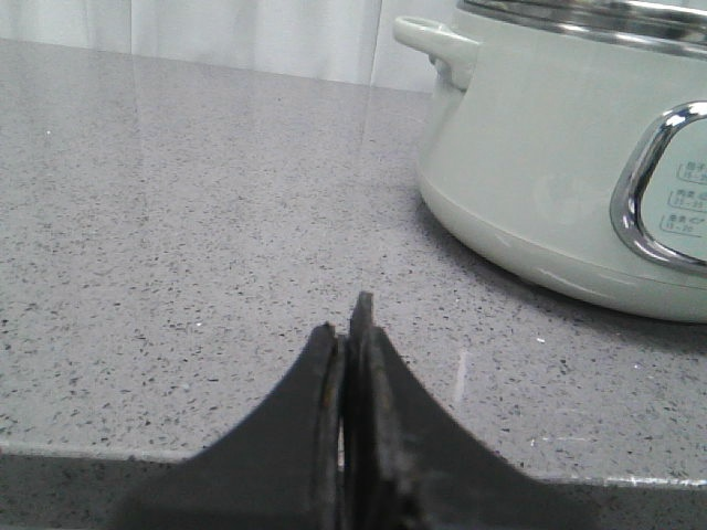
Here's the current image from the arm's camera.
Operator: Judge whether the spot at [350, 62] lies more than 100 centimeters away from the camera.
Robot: No.
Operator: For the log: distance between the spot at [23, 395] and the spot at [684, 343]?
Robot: 29.0 centimeters.
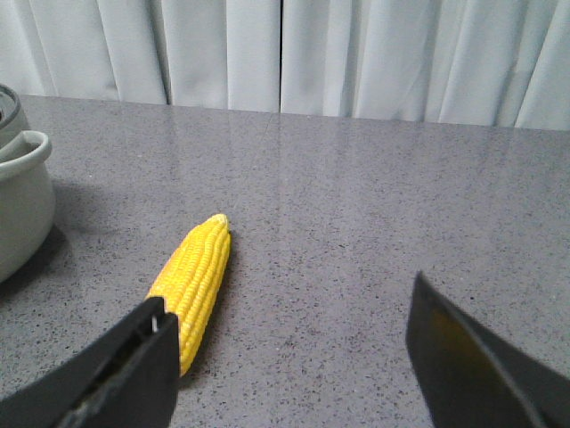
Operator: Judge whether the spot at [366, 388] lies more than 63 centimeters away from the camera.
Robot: No.
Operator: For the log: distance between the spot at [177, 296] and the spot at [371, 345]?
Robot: 15.3 centimeters.
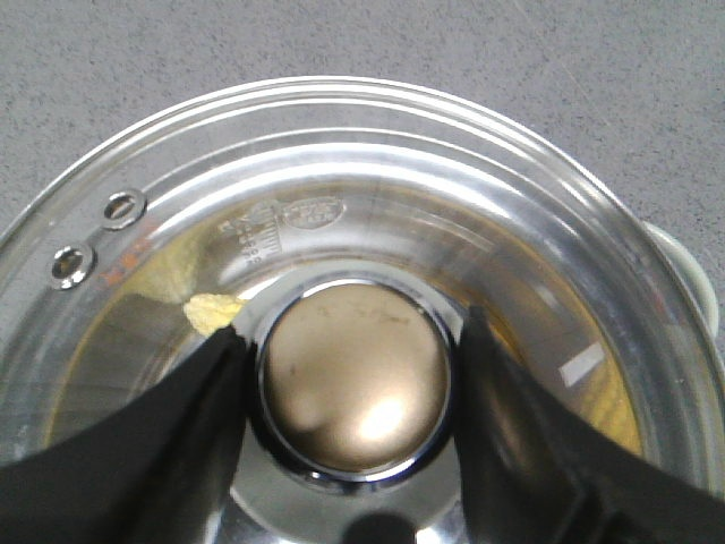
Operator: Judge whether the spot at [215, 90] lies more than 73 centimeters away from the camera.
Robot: No.
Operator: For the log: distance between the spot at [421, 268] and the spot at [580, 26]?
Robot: 34.9 centimeters.
